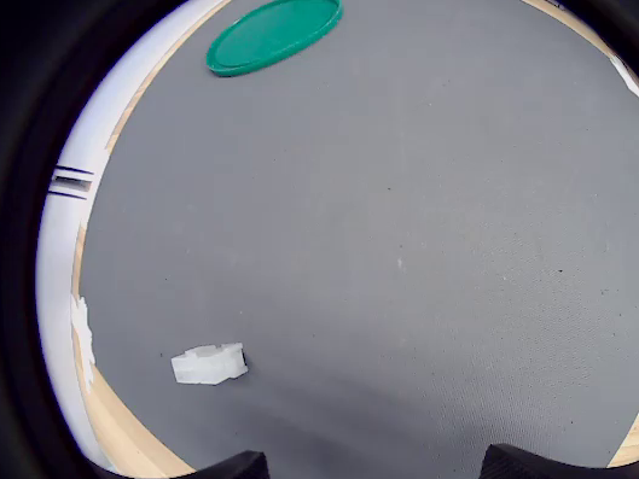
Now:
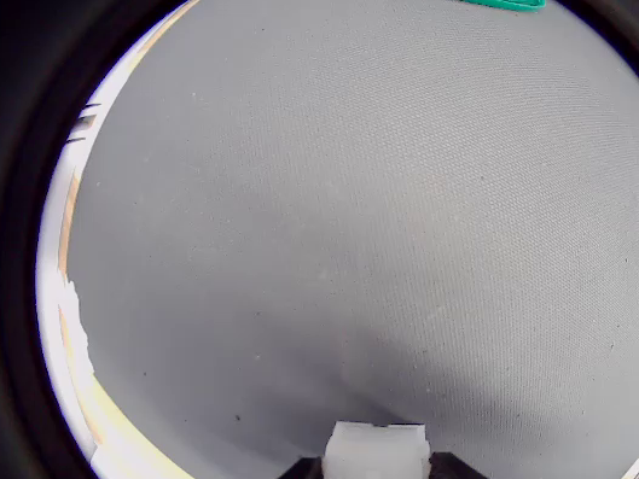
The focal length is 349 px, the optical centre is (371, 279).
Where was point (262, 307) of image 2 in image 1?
[167, 275]
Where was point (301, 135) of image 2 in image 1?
[180, 185]
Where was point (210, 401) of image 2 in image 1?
[150, 346]
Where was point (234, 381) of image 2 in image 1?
[159, 327]
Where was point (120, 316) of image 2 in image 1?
[111, 306]
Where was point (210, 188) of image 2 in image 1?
[149, 220]
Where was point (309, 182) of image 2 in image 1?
[182, 207]
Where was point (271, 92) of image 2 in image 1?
[170, 165]
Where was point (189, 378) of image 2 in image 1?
[141, 333]
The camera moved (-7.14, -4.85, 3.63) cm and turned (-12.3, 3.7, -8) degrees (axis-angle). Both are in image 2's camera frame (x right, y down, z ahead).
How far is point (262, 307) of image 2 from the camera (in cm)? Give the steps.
Match in image 1: (167, 275)
Lens distortion: too large to triangulate
Depth by eye: about 8.0 cm
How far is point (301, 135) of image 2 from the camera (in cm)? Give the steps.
Match in image 1: (180, 185)
Lens distortion: too large to triangulate
Depth by eye: about 7.1 cm
